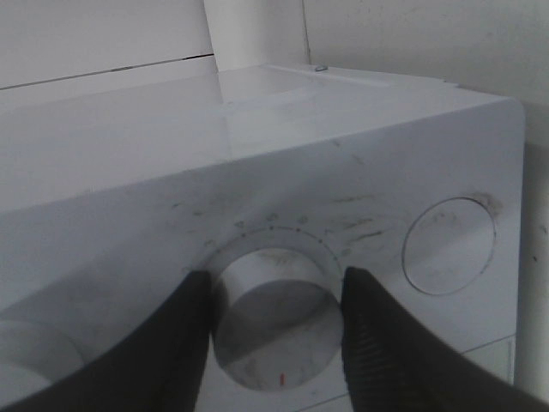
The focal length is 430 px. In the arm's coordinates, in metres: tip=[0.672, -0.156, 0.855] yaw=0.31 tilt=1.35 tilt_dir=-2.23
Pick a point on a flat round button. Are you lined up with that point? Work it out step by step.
Flat round button: at (449, 246)
Where the gripper would land if lowered straight down: (274, 301)
Gap right in the image ≈ -0.007 m (as if seen from straight overhead; perspective puts the point's pixel right of the landing spot)
Gap up in the image ≈ -0.010 m (as if seen from straight overhead; perspective puts the point's pixel above the landing spot)
Image right, in the arm's axes = (cos(yaw), sin(yaw)) = (cos(0.31), sin(0.31)) = (0.952, 0.305)
Image up, in the arm's axes = (-sin(yaw), cos(yaw)) = (-0.305, 0.952)
Move = gap right * image right + gap up * image up = -0.007 * (0.952, 0.305) + (-0.010) * (-0.305, 0.952) = (-0.004, -0.012) m
Goal = tip + move = (0.672, -0.156) + (-0.004, -0.012) = (0.668, -0.168) m
Length of the move = sqrt((-0.004)^2 + (-0.012)^2) = 0.013 m
Lined up (within 0.02 m)? 0.013 < 0.02, so yes
